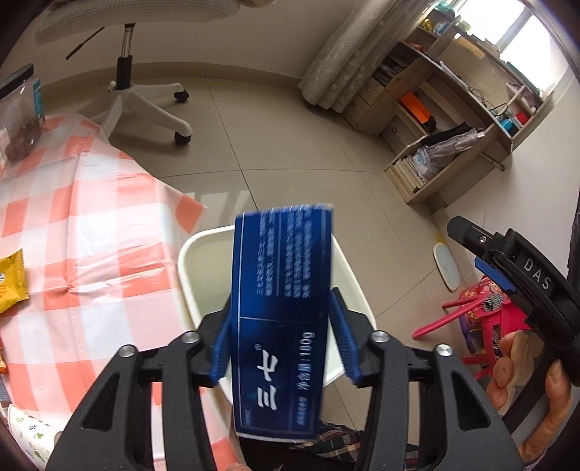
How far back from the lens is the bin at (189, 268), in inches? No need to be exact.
Approx. 9 in.
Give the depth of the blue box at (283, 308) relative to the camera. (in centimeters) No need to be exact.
Approx. 8 cm.
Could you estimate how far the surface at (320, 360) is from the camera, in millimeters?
Approx. 79 mm.
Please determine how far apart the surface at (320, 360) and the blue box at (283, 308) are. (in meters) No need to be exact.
Approx. 0.03 m.
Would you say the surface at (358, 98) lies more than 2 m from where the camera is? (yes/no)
No.
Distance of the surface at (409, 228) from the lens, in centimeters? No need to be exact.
Approx. 98 cm.
